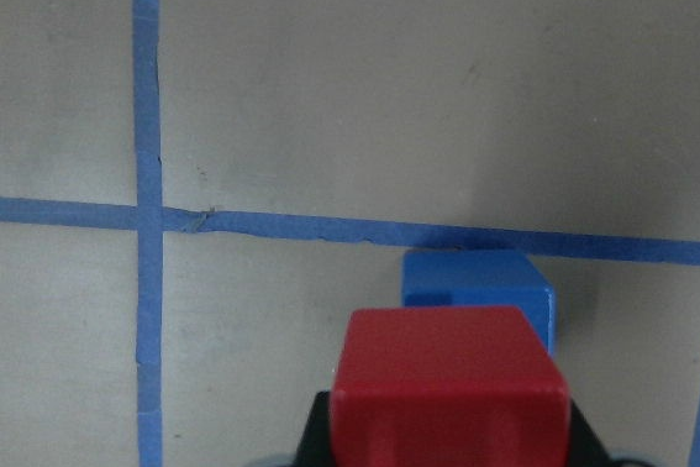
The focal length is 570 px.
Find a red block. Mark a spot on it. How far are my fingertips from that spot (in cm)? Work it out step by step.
Where the fingertips would meet: pixel (441, 424), depth: about 16.0 cm
Red block: pixel (451, 402), depth: about 11.6 cm
Forward = object depth - fingertip depth = 11.6 - 16.0 = -4.4 cm
Right of the fingertips: about -0.1 cm
Down from the fingertips: about -2.1 cm
Distance = sqrt(forward^2 + right^2 + down^2) = sqrt((-4.4)^2 + (-0.1)^2 + (-2.1)^2) = 4.9 cm
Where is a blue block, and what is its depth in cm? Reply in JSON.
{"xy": [440, 278], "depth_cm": 19.5}
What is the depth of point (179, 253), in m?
0.232
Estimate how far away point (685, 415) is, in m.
0.245
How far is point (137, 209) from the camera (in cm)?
22.8
